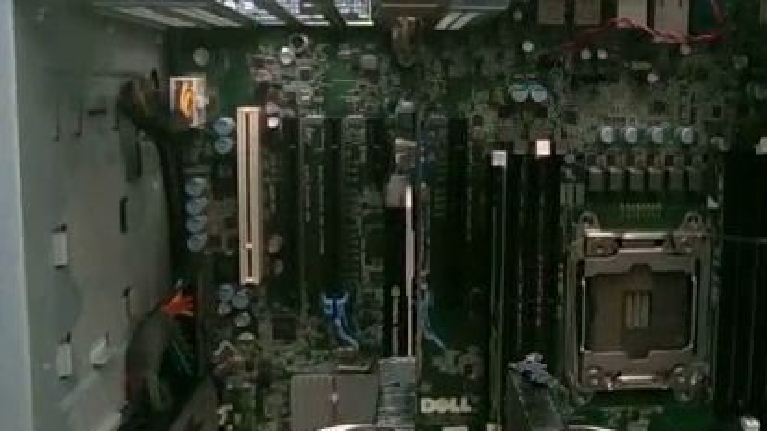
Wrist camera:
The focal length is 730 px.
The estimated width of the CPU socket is 7.5 centimeters.
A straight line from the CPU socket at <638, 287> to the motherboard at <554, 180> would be 7.3 centimeters long.
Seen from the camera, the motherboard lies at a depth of 36.8 centimeters.
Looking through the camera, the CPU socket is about 37.7 centimeters away.
